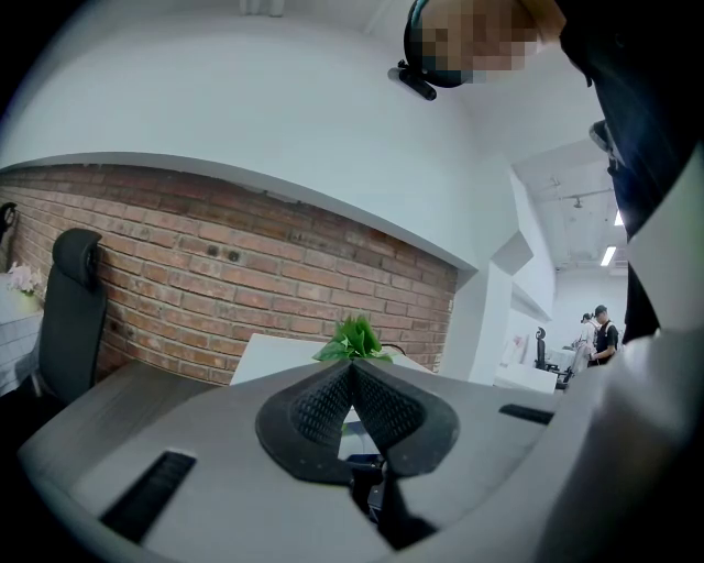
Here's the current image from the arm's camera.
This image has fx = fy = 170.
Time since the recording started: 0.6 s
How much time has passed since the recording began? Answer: 0.6 seconds
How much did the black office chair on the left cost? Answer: I can't tell the chair's price from a photo.
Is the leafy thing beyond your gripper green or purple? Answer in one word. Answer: Green
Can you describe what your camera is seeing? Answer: Through a wide-angle view, my dark gripper fingers are in front of a green leafy plant and a brick wall, with an office chair to the left, a person with a blurred face close by at the top right, and people in the background on the right.
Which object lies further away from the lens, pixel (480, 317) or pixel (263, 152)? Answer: Pixel (480, 317).
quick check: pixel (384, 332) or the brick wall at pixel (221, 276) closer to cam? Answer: The brick wall at pixel (221, 276).
